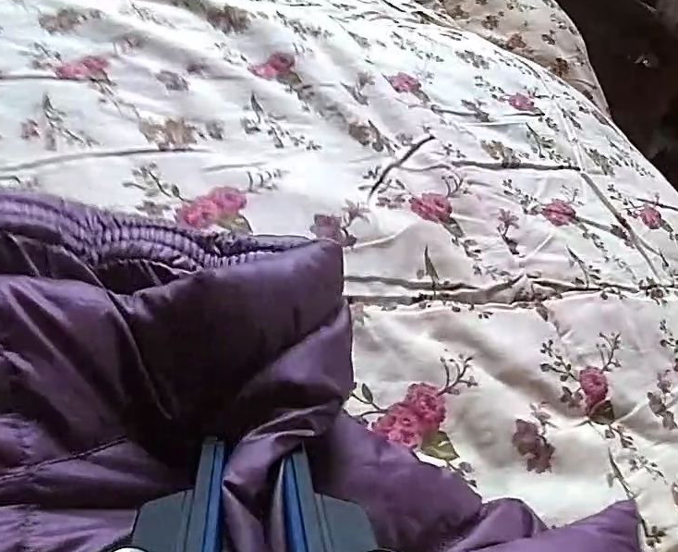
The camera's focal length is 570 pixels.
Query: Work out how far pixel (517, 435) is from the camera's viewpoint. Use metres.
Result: 0.190 meters
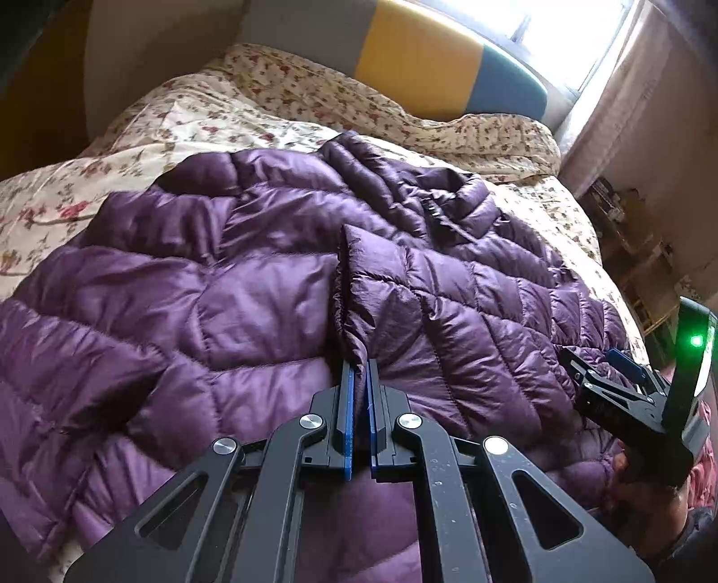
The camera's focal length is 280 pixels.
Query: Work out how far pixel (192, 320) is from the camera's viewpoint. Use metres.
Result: 0.107 meters
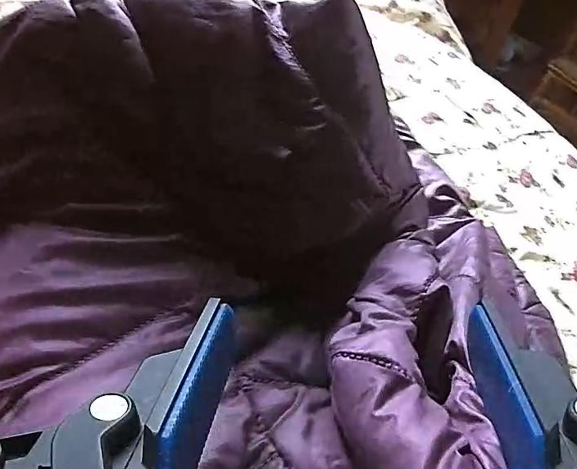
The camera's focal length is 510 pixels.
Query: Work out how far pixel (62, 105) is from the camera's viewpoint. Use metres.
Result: 0.182 meters
